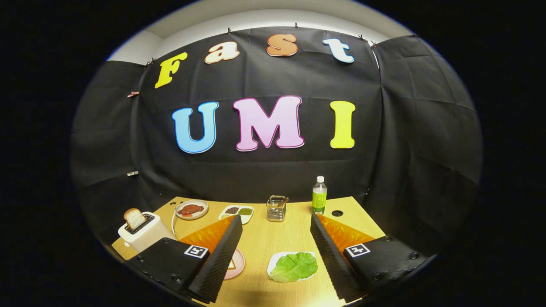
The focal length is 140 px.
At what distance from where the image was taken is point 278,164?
783mm

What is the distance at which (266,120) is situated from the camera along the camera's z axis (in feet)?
2.44

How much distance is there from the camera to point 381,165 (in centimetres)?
73.9

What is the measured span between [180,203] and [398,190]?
1.39m

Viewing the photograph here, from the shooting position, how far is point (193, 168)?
0.81 meters

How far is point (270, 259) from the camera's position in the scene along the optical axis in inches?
12.97

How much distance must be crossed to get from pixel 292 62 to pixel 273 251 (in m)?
1.06

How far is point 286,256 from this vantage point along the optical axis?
33.9 centimetres

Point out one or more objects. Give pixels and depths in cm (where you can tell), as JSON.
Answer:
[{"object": "clear bottle", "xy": [319, 195]}, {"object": "round plate", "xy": [192, 209], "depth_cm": 63.6}, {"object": "pink plate", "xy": [237, 263], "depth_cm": 30.5}, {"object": "white divided dish", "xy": [246, 212], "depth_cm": 64.0}, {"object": "small clear holder", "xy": [277, 208]}, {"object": "cream toaster", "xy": [143, 232]}]

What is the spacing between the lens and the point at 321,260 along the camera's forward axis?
29.7 cm

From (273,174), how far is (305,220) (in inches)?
13.38

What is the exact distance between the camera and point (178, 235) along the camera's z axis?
418mm

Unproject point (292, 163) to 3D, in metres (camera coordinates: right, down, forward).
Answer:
(0.108, 0.064, 0.781)

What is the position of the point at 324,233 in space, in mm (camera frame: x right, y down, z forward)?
(41, 75, 94)

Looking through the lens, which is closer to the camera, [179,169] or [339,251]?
[339,251]

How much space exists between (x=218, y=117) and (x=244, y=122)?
161 mm

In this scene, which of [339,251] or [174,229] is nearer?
[339,251]
